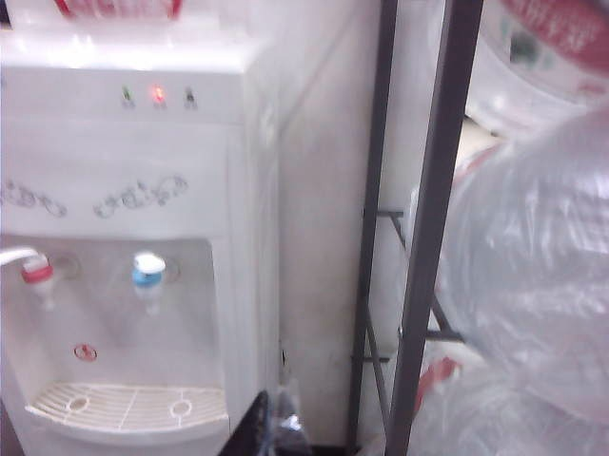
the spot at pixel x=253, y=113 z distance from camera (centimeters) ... 37.8
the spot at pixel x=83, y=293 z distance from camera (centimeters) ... 46.9
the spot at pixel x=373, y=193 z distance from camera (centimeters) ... 67.9
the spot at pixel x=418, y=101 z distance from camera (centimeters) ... 61.6
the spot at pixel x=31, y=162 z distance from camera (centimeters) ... 36.1
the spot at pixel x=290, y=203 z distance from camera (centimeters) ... 70.6
